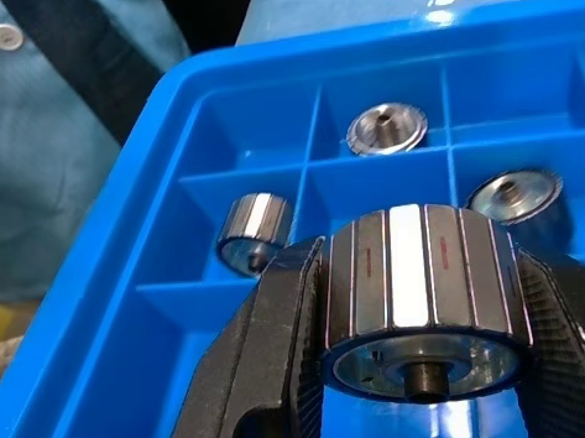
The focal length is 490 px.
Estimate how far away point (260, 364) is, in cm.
6.3
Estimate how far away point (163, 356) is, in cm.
15.6
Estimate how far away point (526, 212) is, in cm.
15.1
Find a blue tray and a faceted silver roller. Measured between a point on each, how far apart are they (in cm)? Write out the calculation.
Blue tray: at (512, 84), depth ≈ 18.5 cm
Faceted silver roller: at (427, 326), depth ≈ 6.8 cm
Difference in the image plane ≈ 8.0 cm
Depth difference = 18.5 − 6.8 = 11.7 cm
Distance = √(difference in the image plane² + depth difference²) = √(8.0² + 11.7²) = 14.2 cm
